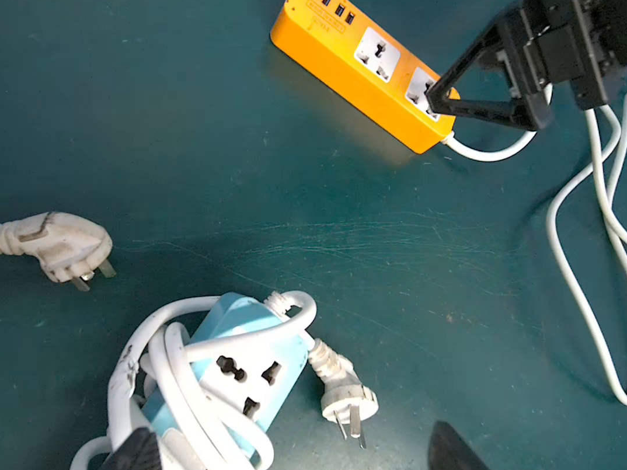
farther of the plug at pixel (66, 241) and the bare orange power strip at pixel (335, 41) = the bare orange power strip
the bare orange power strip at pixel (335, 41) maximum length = 15 centimetres
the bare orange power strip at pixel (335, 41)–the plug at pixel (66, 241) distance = 21 centimetres
